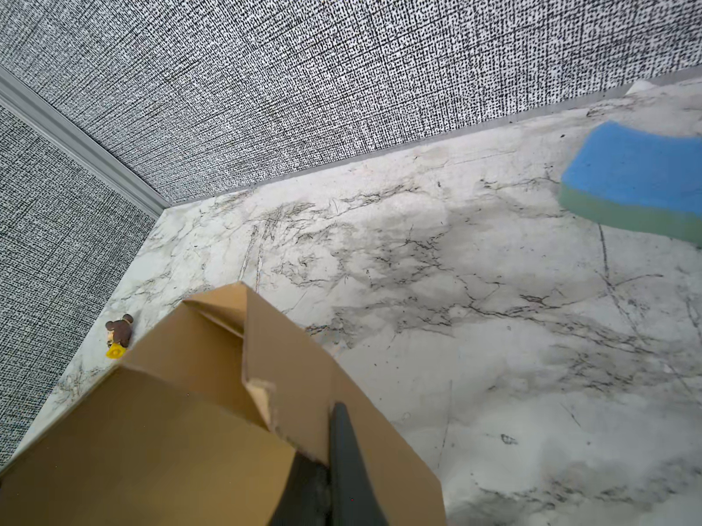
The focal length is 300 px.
straight-line distance the surface at (32, 219) to the green underside near (665, 223) - 83 centimeters
nearer to lens (the surface at (632, 20) / the green underside near (665, 223)) - the green underside near (665, 223)
estimated 3D distance, the surface at (484, 282) to the surface at (368, 163) - 22 centimeters
point-to-point distance the surface at (268, 94)–the surface at (511, 407) - 43 centimeters
true distance the surface at (161, 190) to the surface at (632, 20) - 78 centimeters
